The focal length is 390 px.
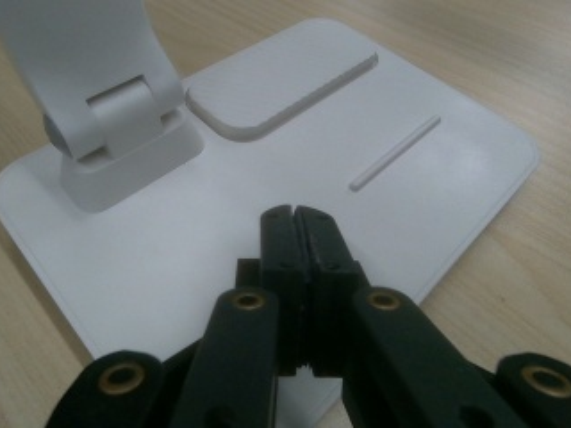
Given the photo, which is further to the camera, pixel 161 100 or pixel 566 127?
pixel 566 127

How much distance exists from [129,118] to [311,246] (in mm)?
66

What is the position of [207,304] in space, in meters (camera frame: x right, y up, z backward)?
(-0.021, -0.025, -0.106)

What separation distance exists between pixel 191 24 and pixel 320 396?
0.686 ft

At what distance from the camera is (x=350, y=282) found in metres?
0.075

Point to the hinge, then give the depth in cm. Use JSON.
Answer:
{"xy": [116, 134], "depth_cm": 10.9}

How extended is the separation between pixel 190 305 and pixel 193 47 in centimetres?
15.4

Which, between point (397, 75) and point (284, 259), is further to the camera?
point (397, 75)

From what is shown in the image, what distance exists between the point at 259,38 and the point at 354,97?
0.084m

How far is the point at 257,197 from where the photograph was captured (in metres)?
0.128

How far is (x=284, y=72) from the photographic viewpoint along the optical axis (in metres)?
0.160

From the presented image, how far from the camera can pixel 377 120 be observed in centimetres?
15.5

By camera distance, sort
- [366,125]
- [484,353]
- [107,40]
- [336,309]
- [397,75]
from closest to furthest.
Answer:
[336,309] < [107,40] < [484,353] < [366,125] < [397,75]

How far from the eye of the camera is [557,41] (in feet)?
0.776

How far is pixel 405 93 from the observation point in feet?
0.547

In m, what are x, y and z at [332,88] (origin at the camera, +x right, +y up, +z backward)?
(0.019, 0.052, -0.161)

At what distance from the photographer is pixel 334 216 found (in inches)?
5.02

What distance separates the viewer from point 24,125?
15.8cm
